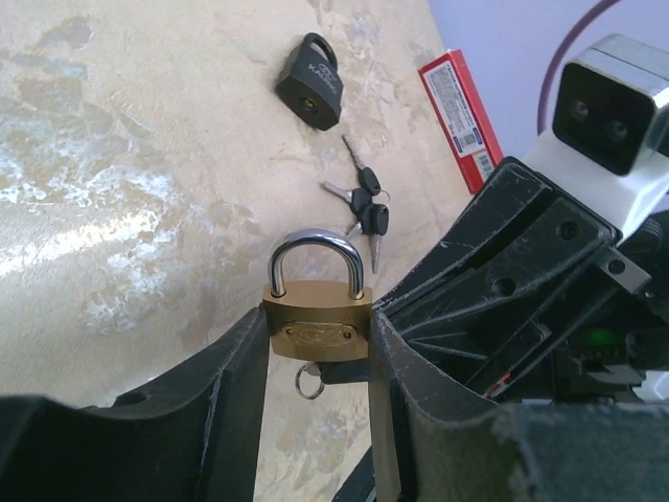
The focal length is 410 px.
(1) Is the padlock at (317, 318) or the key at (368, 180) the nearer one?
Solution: The nearer one is the padlock.
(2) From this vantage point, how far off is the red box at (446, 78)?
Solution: The camera is 51.8 cm from the red box at (446, 78).
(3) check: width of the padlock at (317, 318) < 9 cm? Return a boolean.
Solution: True
